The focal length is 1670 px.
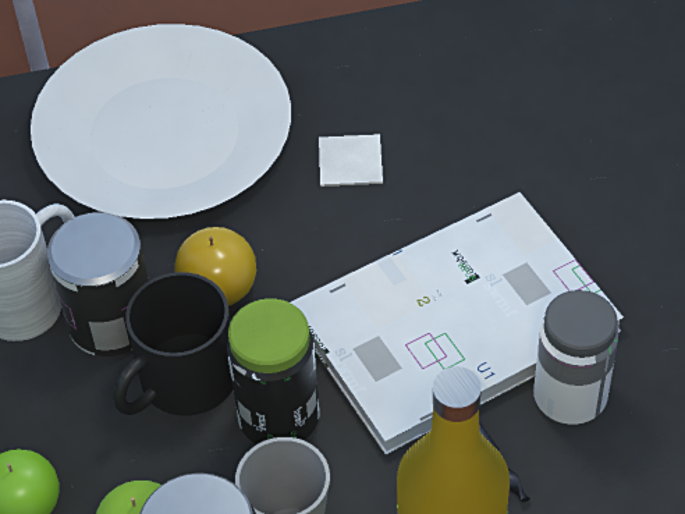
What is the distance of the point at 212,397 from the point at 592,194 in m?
0.397

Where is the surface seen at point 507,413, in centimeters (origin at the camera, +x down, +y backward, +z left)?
(12.8, -136.5, -13.5)

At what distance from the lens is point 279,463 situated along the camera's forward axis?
1.271 metres

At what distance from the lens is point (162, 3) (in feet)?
8.646

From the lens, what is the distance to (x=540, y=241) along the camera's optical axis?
4.734 ft

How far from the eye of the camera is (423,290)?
4.645 feet

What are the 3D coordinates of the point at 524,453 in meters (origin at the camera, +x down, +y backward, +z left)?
(0.159, -1.341, -0.147)

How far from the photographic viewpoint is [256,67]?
158.0cm

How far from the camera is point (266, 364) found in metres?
1.252

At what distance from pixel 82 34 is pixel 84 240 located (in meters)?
1.310

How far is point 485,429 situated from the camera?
4.412 ft

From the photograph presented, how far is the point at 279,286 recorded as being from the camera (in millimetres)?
1450

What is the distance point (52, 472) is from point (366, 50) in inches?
21.43

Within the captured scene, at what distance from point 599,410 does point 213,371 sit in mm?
313

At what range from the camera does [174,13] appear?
262.2cm

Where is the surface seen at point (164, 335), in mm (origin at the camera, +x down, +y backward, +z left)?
(65, -1408, 149)
